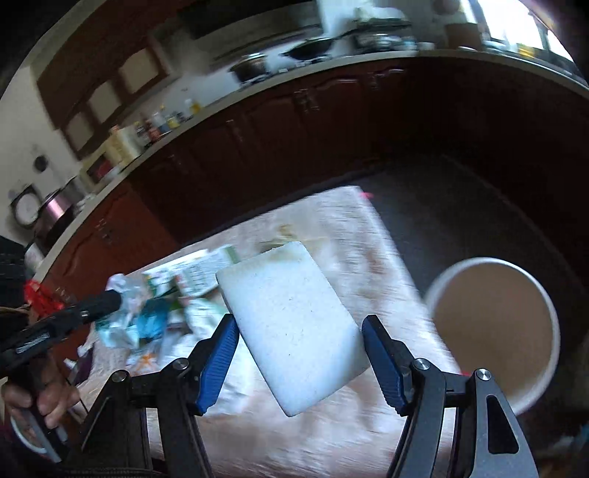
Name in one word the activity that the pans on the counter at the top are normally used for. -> Cooking
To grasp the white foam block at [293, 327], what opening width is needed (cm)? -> 5.3
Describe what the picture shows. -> A wide-angle view of a kitchen shows a black gripper with blue pads around a white block, above a light-coloured surface with a pile of plastic packaging, with dark reddish-brown cabinets behind and a round white container on the right.
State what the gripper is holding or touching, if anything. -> The gripper is holding a white rectangular block between its blue pads.
